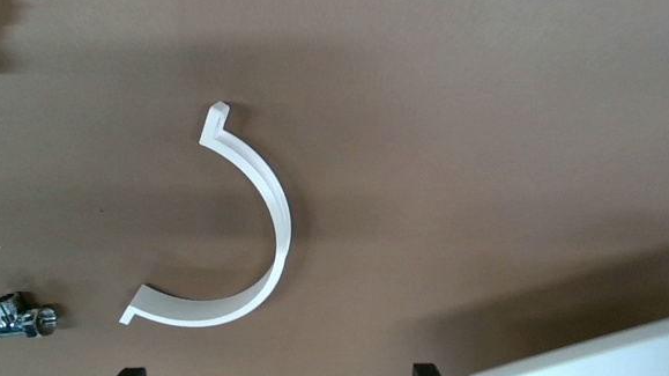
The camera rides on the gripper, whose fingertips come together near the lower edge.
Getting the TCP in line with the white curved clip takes 1.0 cm to the left and 3.3 cm up.
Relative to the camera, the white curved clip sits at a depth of 31.3 cm.
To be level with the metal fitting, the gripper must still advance 20.3 cm.
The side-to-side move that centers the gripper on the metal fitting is 23.6 cm to the left.
